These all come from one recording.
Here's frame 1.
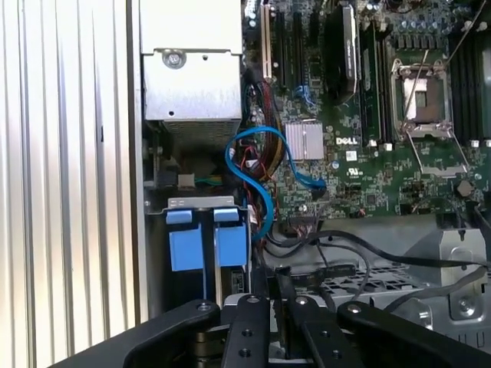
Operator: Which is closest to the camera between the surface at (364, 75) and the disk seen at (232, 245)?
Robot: disk seen at (232, 245)
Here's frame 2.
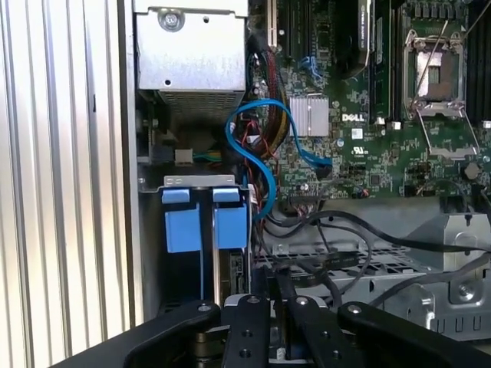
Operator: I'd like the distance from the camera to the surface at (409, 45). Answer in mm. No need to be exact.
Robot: 343
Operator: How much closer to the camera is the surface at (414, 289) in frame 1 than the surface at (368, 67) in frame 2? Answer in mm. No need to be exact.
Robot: 56
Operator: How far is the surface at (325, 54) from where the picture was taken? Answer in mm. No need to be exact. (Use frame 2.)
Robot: 331
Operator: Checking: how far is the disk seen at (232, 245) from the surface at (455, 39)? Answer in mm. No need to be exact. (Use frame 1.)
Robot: 390
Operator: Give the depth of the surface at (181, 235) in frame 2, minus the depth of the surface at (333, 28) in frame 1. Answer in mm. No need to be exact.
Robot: -129
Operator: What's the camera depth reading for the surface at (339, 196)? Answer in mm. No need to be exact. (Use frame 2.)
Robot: 345
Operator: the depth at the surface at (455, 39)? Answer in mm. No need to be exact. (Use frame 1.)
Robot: 374
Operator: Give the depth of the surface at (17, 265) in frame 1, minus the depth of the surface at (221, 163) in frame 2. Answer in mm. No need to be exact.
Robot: 52
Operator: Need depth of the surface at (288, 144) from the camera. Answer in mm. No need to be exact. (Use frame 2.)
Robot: 332
